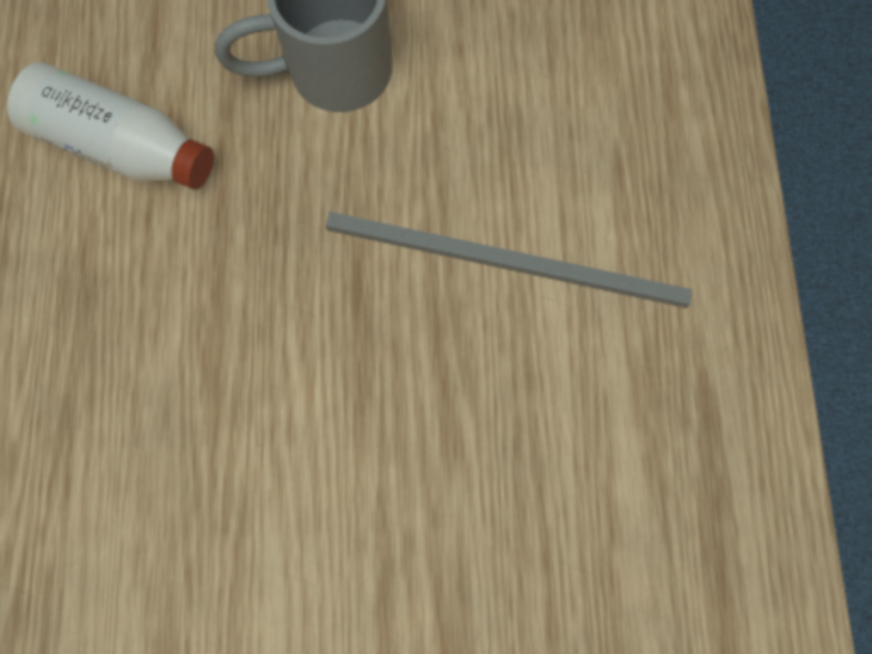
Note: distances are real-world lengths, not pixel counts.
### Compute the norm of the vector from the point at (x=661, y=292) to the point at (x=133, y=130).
about 34.9 centimeters

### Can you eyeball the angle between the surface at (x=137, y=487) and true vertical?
about 90 deg

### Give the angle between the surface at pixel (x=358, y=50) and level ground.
about 90 deg

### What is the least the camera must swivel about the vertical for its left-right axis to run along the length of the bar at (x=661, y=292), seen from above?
about 13 deg

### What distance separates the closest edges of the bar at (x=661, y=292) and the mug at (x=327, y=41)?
about 7.7 centimeters

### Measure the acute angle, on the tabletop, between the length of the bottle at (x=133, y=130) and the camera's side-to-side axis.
about 24 deg

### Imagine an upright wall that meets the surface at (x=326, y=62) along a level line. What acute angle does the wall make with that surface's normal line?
about 90 deg

